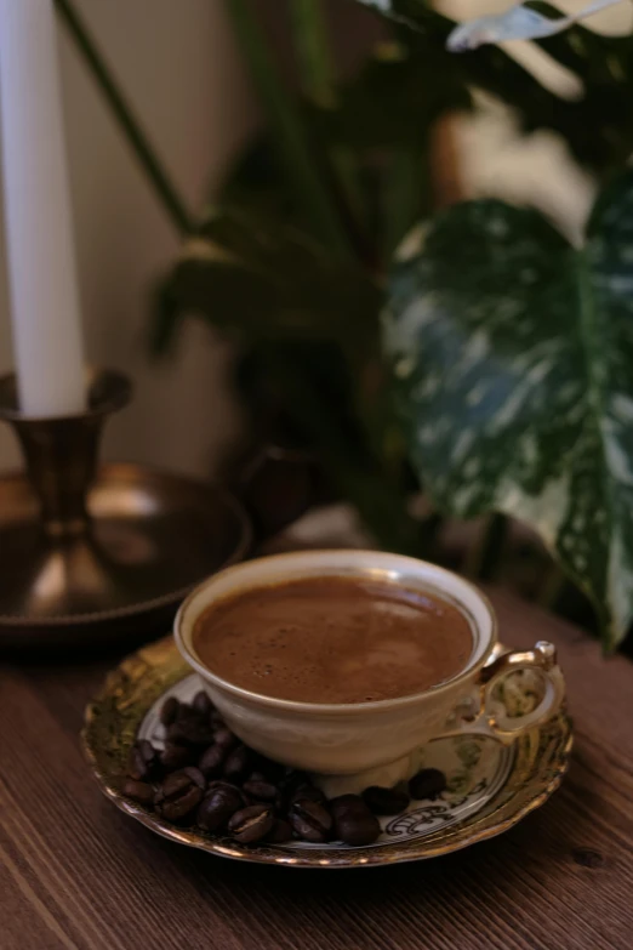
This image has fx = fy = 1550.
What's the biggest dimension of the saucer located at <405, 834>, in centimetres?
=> About 13.5 cm, I think.
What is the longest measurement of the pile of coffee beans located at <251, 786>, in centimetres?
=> About 8.5 cm.
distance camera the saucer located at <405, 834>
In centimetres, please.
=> About 42.0 cm.
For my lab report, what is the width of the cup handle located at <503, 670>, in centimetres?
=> Somewhere near 2.2 cm.
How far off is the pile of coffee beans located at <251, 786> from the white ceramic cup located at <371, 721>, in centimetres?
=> I get 4.5 cm.
